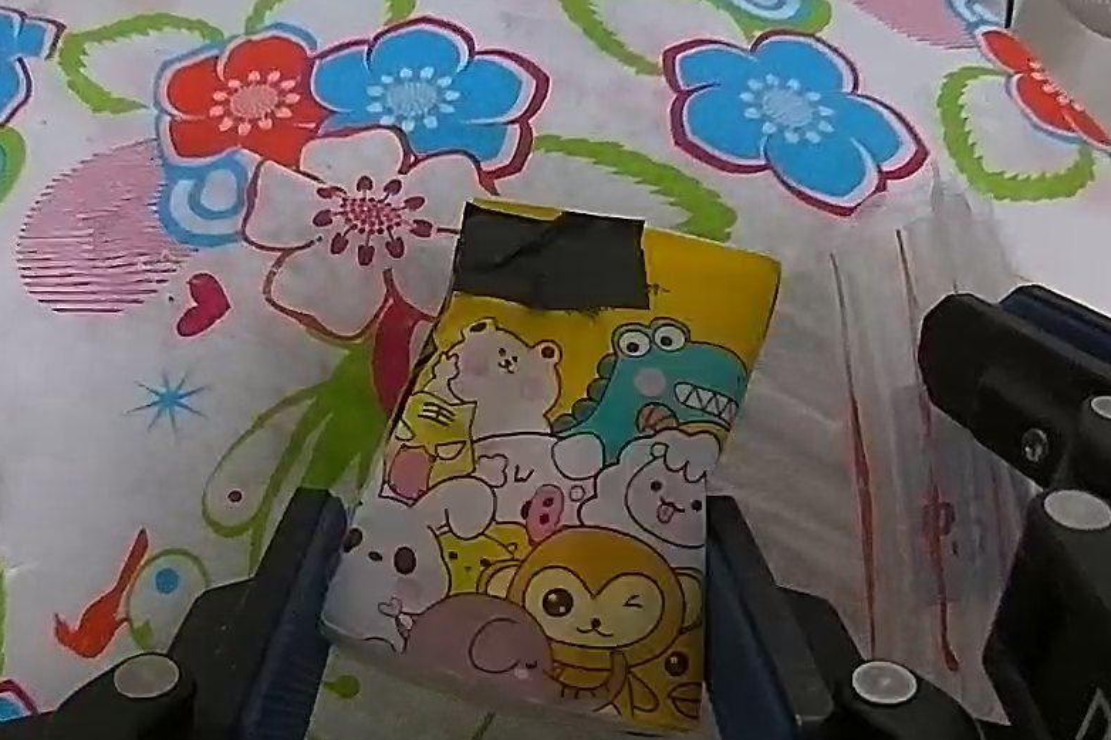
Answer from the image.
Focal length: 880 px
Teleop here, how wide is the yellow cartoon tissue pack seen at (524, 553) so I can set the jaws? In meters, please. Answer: 0.044 meters
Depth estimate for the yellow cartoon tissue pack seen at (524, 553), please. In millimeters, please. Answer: 108 millimeters
